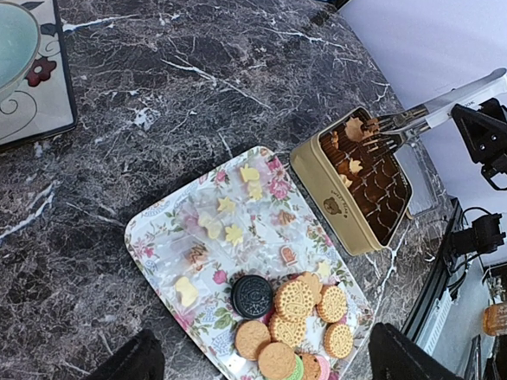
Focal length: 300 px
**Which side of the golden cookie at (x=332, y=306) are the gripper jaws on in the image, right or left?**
left

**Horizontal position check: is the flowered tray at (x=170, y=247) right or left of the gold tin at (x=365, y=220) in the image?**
left

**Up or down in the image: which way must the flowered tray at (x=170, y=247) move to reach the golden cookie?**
down

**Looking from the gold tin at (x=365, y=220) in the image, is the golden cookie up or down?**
down

